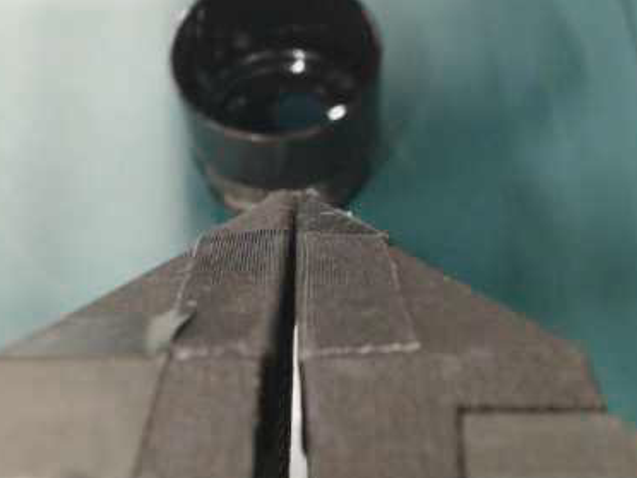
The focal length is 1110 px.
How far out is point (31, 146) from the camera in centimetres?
44.0

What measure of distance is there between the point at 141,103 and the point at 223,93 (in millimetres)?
41

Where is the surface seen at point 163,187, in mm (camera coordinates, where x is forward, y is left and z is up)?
(429, 60, 20)

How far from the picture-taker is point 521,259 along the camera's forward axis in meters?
0.410

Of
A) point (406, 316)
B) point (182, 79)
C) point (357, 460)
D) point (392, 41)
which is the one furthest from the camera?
point (392, 41)

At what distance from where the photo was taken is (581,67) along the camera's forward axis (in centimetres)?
45.3

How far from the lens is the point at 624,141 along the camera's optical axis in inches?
17.10

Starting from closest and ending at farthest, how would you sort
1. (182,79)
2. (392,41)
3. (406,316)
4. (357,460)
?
(357,460)
(406,316)
(182,79)
(392,41)

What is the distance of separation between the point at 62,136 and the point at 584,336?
21.5 centimetres

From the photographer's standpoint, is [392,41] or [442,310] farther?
[392,41]

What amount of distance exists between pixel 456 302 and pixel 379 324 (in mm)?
11

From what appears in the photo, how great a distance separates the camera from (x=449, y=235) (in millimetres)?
416

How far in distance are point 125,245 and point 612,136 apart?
0.634 ft

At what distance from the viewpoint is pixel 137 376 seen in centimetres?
8.3

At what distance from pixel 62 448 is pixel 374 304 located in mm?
35

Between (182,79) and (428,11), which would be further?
(428,11)

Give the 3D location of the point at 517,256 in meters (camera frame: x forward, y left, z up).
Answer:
(0.411, -0.074, -0.006)

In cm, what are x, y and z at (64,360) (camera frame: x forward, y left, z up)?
(8.5, 1.9, -0.9)

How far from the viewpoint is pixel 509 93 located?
1.468ft

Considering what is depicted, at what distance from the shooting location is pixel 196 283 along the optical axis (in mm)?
110

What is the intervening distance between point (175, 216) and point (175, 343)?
33.6 cm

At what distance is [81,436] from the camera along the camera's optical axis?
77mm

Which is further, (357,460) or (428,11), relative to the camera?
(428,11)
